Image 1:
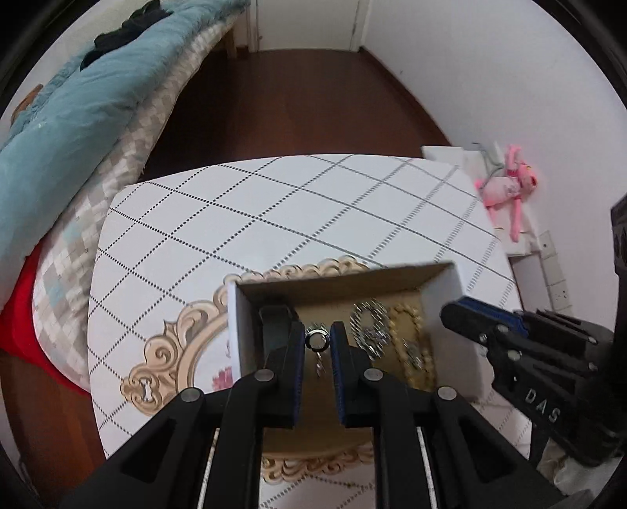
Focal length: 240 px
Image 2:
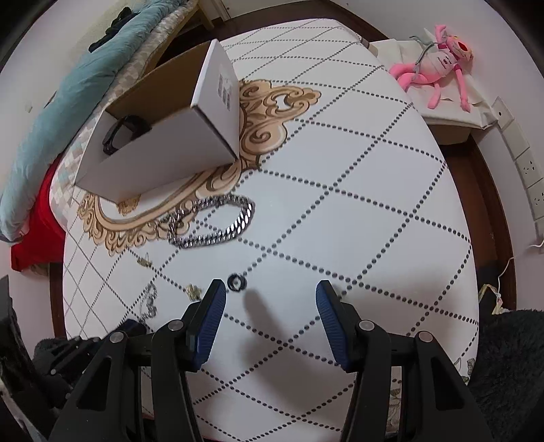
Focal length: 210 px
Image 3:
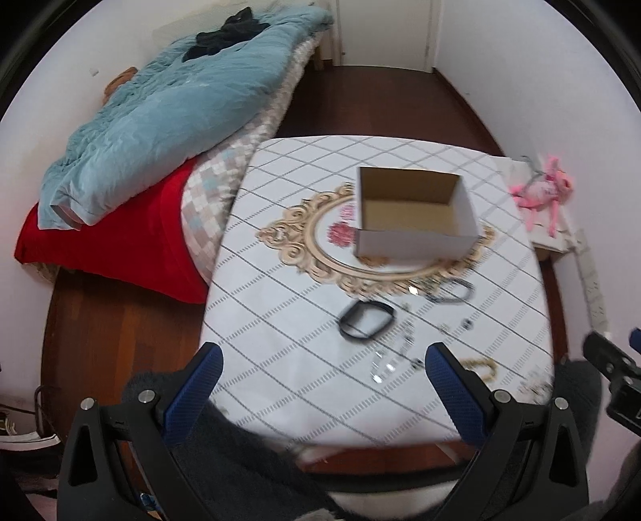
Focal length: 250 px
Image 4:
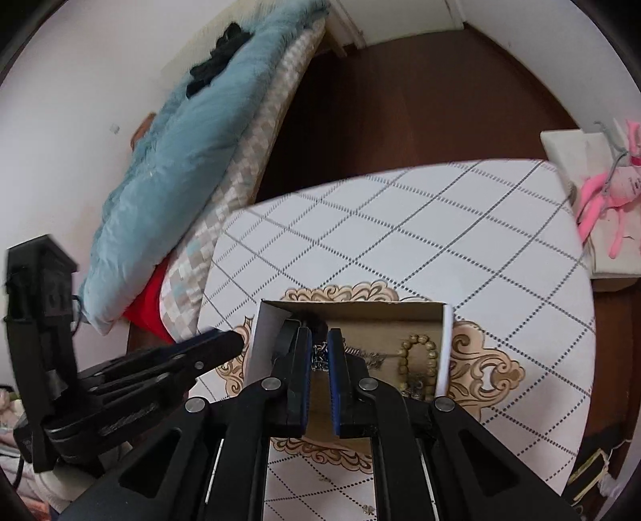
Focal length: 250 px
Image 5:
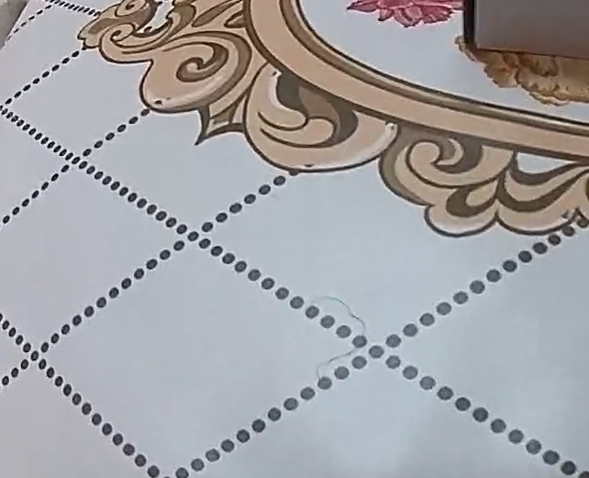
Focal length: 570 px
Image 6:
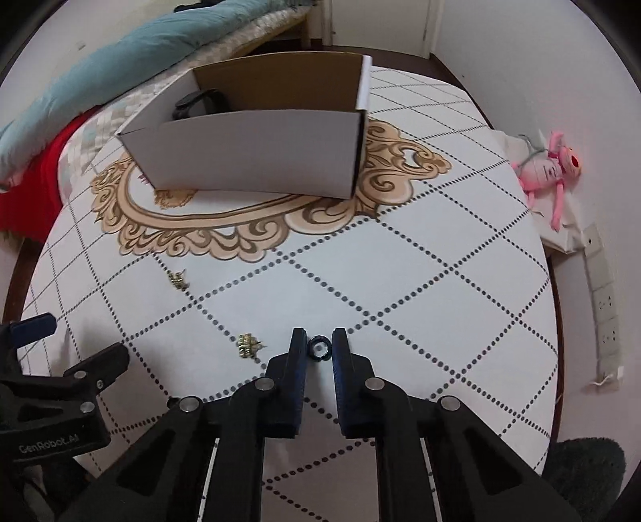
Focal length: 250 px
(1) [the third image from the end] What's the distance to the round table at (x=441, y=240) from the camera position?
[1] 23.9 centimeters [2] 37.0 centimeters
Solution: [1]
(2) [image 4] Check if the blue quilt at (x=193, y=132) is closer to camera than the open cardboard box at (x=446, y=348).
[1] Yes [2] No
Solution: [2]
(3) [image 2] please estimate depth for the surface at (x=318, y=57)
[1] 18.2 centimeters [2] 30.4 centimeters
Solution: [1]
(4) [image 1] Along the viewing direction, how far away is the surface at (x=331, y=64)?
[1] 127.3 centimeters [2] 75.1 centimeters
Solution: [1]
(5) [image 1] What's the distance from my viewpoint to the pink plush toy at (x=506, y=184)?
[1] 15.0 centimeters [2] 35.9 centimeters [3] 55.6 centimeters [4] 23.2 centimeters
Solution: [3]
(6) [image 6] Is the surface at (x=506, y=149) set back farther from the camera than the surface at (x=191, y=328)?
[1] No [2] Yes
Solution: [2]
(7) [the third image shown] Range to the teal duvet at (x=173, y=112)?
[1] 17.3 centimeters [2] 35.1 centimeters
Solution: [2]
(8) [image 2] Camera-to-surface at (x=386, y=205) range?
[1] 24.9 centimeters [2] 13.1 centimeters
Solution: [2]
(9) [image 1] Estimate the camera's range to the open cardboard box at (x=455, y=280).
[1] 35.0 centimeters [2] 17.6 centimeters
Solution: [2]
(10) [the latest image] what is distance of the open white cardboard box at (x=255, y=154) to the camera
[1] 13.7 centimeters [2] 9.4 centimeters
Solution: [1]
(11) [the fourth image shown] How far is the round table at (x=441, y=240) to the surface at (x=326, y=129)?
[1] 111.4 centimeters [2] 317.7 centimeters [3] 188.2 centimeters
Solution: [1]
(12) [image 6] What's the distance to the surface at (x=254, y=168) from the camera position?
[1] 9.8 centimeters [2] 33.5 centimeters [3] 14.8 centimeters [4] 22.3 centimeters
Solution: [3]
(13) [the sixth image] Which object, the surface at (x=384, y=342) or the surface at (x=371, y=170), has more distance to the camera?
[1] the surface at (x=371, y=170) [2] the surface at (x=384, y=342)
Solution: [1]
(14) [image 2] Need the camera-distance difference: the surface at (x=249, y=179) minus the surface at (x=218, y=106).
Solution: 2.9 centimeters
